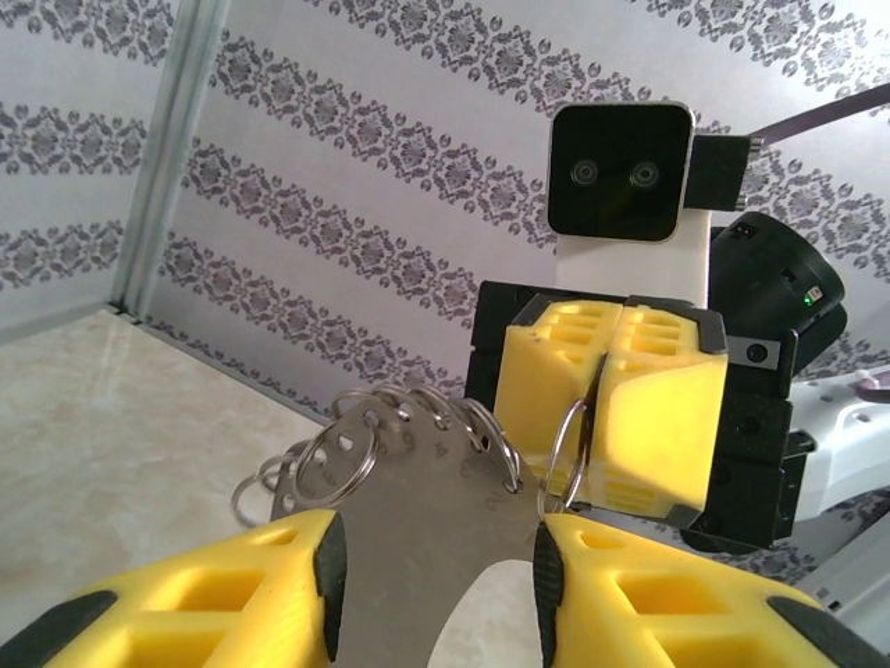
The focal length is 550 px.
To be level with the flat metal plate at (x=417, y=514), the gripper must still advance 0.029m.
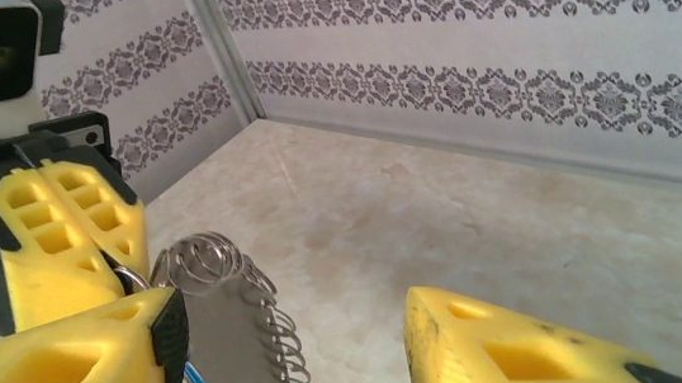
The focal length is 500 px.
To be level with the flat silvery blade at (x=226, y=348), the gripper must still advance 0.063m.
